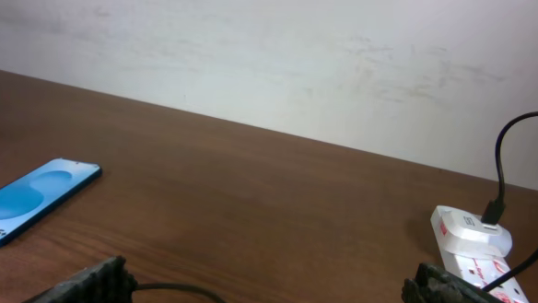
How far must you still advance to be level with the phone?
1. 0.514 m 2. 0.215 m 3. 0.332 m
2
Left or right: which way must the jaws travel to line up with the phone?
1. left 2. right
1
